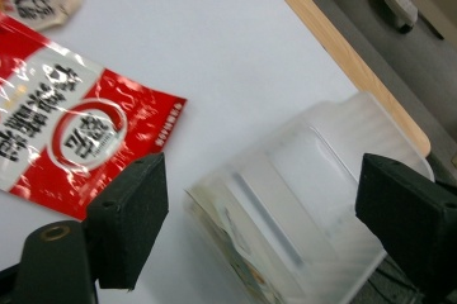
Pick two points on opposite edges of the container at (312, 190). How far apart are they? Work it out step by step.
Actual span: about 17.9 cm
Edges: (268, 136), (375, 265)
Span in the image = sqrt((375 - 268)^2 + (265 - 136)^2) = 168 px
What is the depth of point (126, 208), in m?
0.07
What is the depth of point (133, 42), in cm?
33.4
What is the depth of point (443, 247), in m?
0.07
